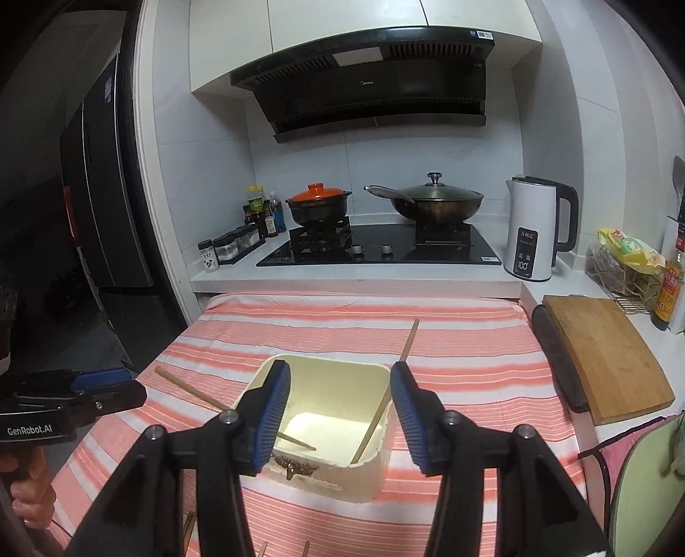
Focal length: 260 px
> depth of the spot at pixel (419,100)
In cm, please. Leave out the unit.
74.2
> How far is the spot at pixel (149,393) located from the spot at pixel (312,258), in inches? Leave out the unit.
23.5
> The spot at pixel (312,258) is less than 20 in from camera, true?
No.
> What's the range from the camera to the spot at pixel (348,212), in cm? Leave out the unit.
116.6
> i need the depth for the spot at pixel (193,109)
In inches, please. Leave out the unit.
28.2
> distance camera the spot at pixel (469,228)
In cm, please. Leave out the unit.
73.7
